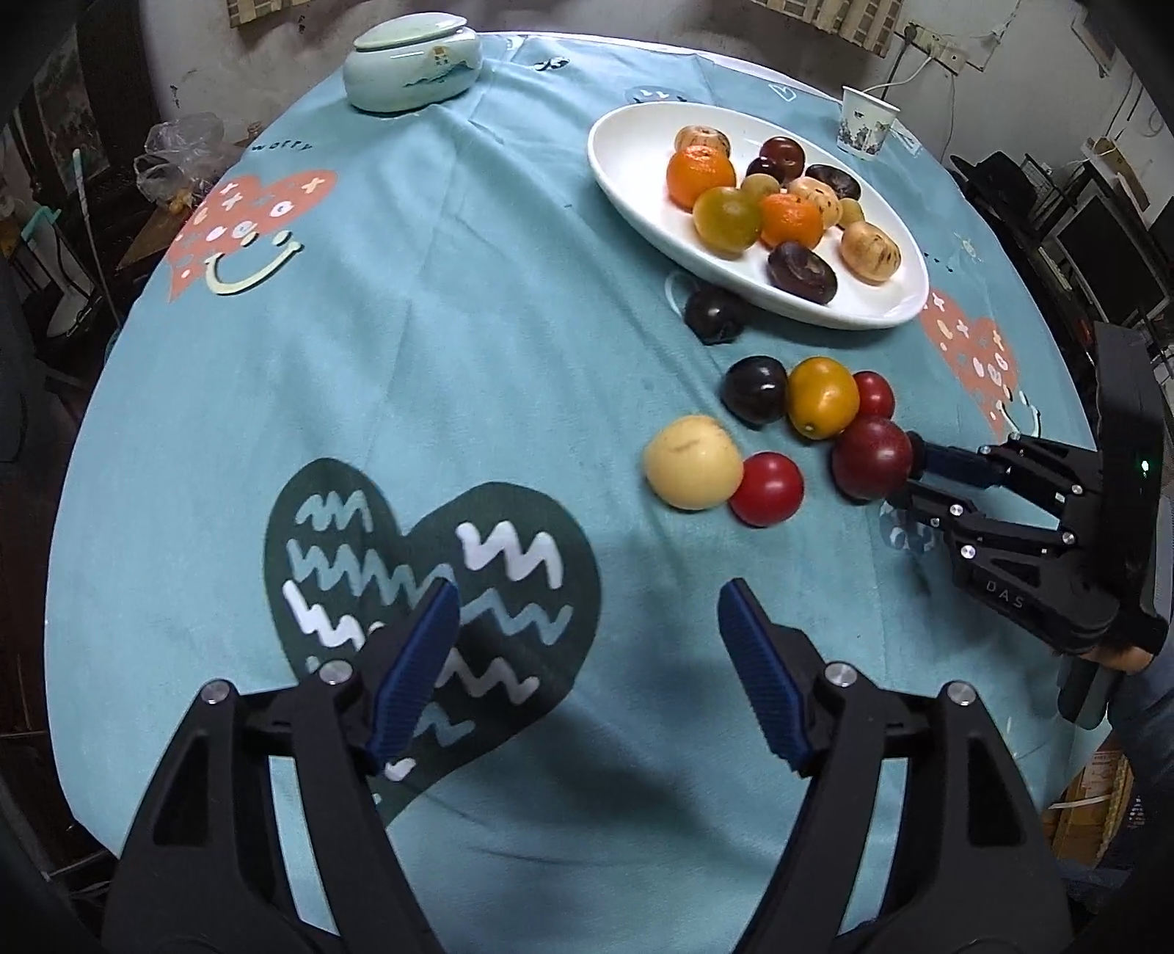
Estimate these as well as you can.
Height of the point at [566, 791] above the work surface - 0.00 metres
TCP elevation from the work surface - 0.04 metres
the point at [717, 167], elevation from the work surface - 0.04 metres
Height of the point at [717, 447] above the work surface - 0.03 metres
